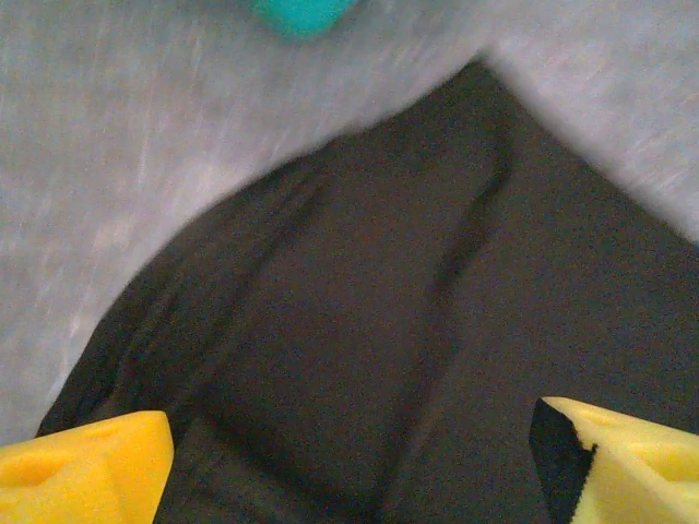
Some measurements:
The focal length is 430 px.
What's the approach distance from the fingertips to the black cloth located at x=347, y=338?
=> Still 10.5 centimetres.
How much do the fingers need to go left or right to get in line with the black cloth located at x=347, y=338?
=> Roughly 0.1 centimetres left for the black cloth located at x=347, y=338.
